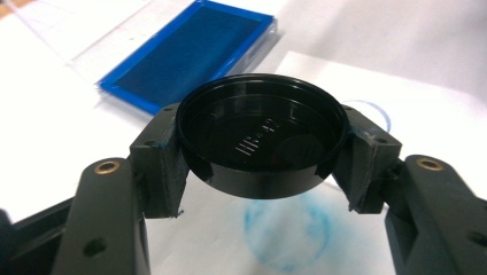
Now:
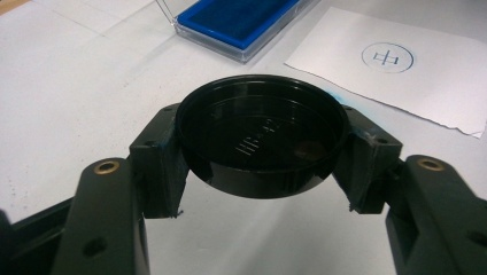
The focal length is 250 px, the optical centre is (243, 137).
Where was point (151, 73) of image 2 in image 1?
[67, 162]
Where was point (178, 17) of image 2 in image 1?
[102, 82]
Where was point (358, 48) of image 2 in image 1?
hidden
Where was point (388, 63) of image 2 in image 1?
hidden
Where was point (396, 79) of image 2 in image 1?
hidden
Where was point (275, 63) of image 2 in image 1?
hidden
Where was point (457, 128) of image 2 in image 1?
hidden
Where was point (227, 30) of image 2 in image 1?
[161, 98]
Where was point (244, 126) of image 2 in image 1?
moved
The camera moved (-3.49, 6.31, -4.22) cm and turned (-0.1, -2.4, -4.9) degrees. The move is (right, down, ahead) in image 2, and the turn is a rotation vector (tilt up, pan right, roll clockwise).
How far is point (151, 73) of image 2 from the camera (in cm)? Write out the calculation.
Match in image 1: (67, 162)
Lens distortion: small
Corrected for the turn = (67, 162) rotated by (0.1, 2.4, 4.9) degrees = (81, 147)
Parallax in y = 147 - 73 = 74 px
Pixels from centre = 147 - 137 = 10 px
Depth = (focal length * move down - pixels from centre * move ahead) / parallax = (250 * 6.31 - 10 * (-4.22)) / 74 = (1577.5 - (-42.2)) / 74 = 1619.7 / 74 = 21.9 cm
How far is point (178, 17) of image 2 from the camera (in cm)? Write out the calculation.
Match in image 1: (102, 82)
Lens distortion: small
Corrected for the turn = (102, 82) rotated by (0.1, 2.4, 4.9) degrees = (120, 72)
Parallax in x = 120 - 178 = -58 px
Pixels from centre = 120 - 243 = -123 px
Depth = (focal length * move right - pixels from centre * move ahead) / parallax = (250 * (-3.49) - (-123) * (-4.22)) / (-58) = (-872.5 - 519.06) / (-58) = -1391.56 / (-58) = 24.0 cm
